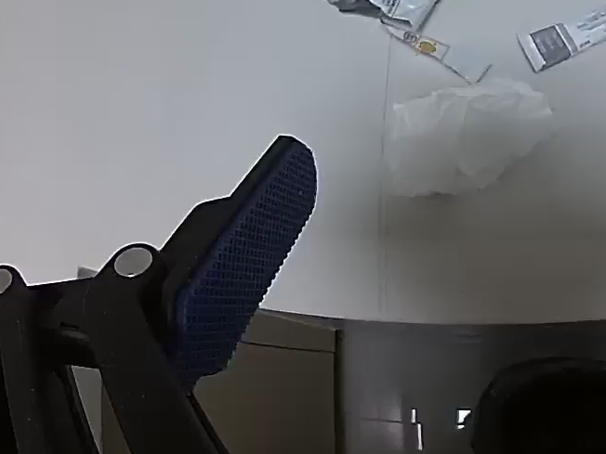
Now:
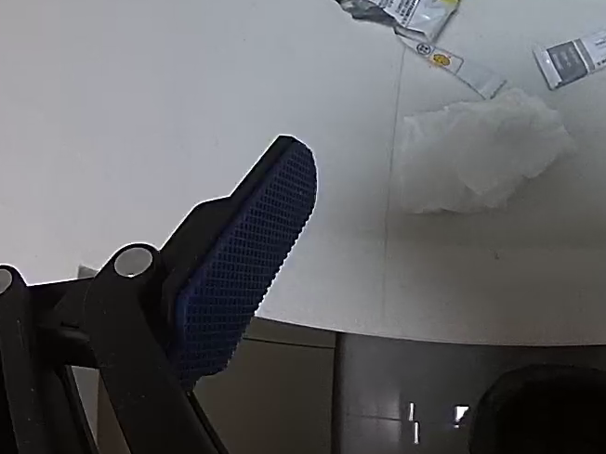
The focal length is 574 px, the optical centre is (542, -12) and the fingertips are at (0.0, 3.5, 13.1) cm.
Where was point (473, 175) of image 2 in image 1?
[464, 158]
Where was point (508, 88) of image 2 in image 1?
[494, 72]
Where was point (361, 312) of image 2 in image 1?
[358, 298]
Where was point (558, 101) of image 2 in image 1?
[542, 84]
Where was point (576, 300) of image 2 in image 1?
[569, 276]
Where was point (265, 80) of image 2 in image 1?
[256, 77]
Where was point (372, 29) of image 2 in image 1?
[359, 21]
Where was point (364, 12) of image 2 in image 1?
[351, 5]
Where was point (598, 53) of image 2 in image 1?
[580, 35]
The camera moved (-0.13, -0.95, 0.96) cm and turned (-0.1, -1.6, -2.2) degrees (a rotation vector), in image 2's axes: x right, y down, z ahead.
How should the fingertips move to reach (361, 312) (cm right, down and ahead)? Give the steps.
In image 1: (358, 298)
Lens distortion: too large to triangulate
Depth by eye ≈ 25.3 cm
Right of the camera ≈ -9.4 cm
Down from the camera ≈ 16.8 cm
Offset = (right, down, depth) − fingertips = (-9.4, 16.8, 25.3) − (0.0, 3.5, 13.1) = (-9.4, 13.3, 12.2) cm
Between the fingers? no
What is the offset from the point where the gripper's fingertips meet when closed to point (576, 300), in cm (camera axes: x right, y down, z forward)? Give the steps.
In image 1: (569, 276)
Lens distortion: too large to triangulate
Depth by eye ≈ 26.8 cm
Right of the camera ≈ 1.8 cm
Down from the camera ≈ 16.3 cm
Offset = (right, down, depth) − fingertips = (1.8, 16.3, 26.8) − (0.0, 3.5, 13.1) = (1.8, 12.8, 13.7) cm
Between the fingers? no
